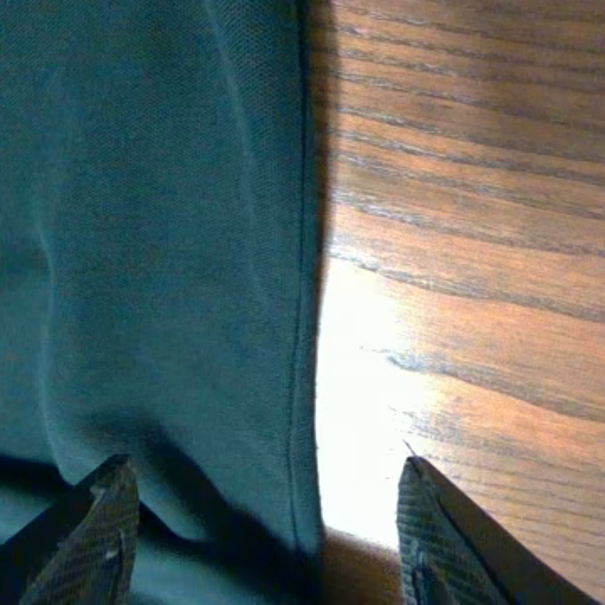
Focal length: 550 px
the dark cloth located at (26, 165) offset from fingertips - Left 7.7 centimetres, then up 3.9 centimetres, then forward 10.0 centimetres
